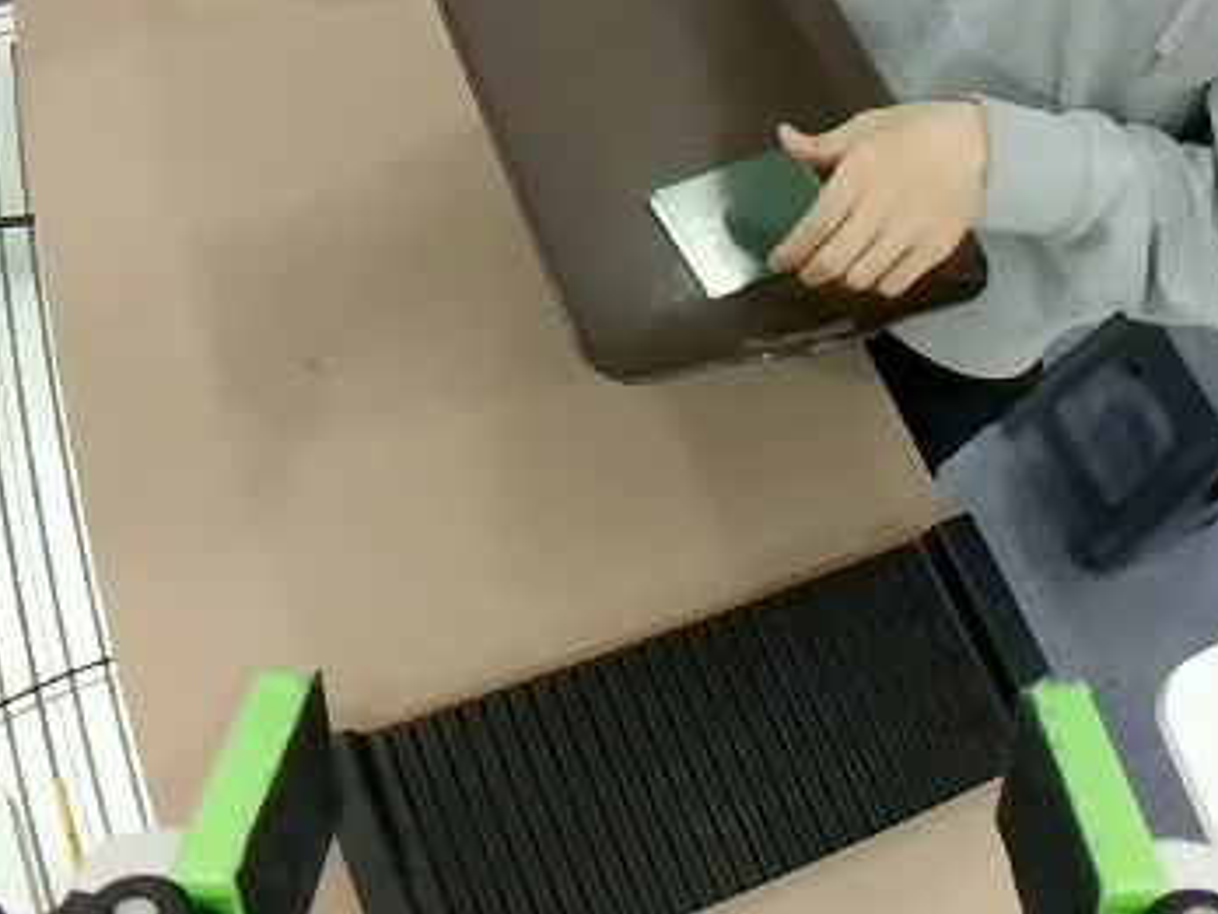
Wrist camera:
In camera coordinates, the dark brown tray has a depth of 827 millimetres.
The slotted black rack has a width of 176 millimetres.
The Euclidean distance from the dark brown tray at <638, 57> to the slotted black rack at <537, 821> measures 500 millimetres.
